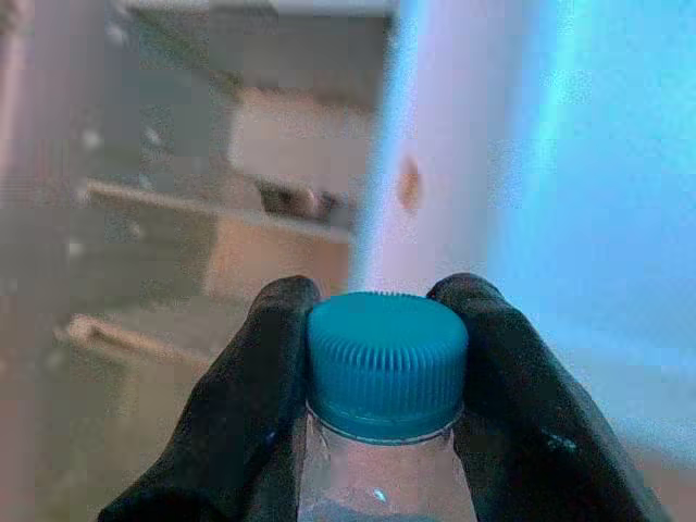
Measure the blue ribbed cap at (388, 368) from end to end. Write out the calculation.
True size ~ 2.5 cm
Endpoints: (310, 363), (464, 373)
Apparent size = sqrt((464 - 310)**2 + (373 - 363)**2) = 154 px
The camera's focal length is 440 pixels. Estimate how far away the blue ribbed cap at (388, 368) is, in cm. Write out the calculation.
Distance from the camera = focal length * true size / apparent size = 440 * 2.5 / 154 = 7.1 cm
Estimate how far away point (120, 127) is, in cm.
51.9
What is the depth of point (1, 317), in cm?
44.5
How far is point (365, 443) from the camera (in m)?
0.07
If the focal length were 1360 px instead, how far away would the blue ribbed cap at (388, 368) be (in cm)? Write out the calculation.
Distance from the camera = focal length * true size / apparent size = 1360 * 2.5 / 154 = 22.1 cm
